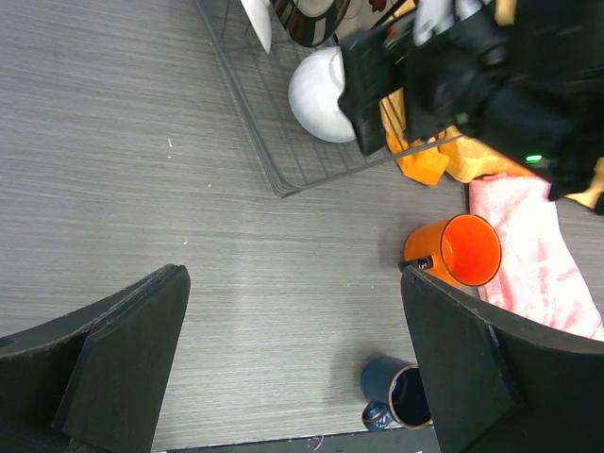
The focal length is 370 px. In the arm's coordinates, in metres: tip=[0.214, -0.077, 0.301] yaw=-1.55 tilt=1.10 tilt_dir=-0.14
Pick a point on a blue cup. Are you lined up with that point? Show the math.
Blue cup: pixel (391, 381)
Spot straight below the gripper: (222, 293)
Offset right in the picture ≈ 0.166 m
Offset up in the picture ≈ -0.091 m
Picture right, in the arm's axes = (cos(yaw), sin(yaw)) = (cos(-1.55), sin(-1.55)) = (0.021, -1.000)
Picture up, in the arm's axes = (-sin(yaw), cos(yaw)) = (1.000, 0.021)
Move = offset right × picture right + offset up × picture up = 0.166 × (0.021, -1.000) + (-0.091) × (1.000, 0.021) = (-0.088, -0.168) m
Target = tip + move = (0.214, -0.077) + (-0.088, -0.168) = (0.126, -0.245) m
Length of the move = √((-0.088)² + (-0.168)²) = 0.190 m
Lined up (within 0.02 m)? 0.190 ≥ 0.02, so no
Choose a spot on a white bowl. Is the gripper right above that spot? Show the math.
White bowl: pixel (317, 80)
Spot straight below the gripper: (222, 293)
Offset right in the picture ≈ 0.091 m
Offset up in the picture ≈ 0.241 m
Picture right, in the arm's axes = (cos(yaw), sin(yaw)) = (cos(-1.55), sin(-1.55)) = (0.021, -1.000)
Picture up, in the arm's axes = (-sin(yaw), cos(yaw)) = (1.000, 0.021)
Move = offset right × picture right + offset up × picture up = 0.091 × (0.021, -1.000) + 0.241 × (1.000, 0.021) = (0.243, -0.086) m
Target = tip + move = (0.214, -0.077) + (0.243, -0.086) = (0.457, -0.163) m
Length of the move = √(0.243² + (-0.086)²) = 0.258 m
Lined up (within 0.02 m)? 0.258 ≥ 0.02, so no
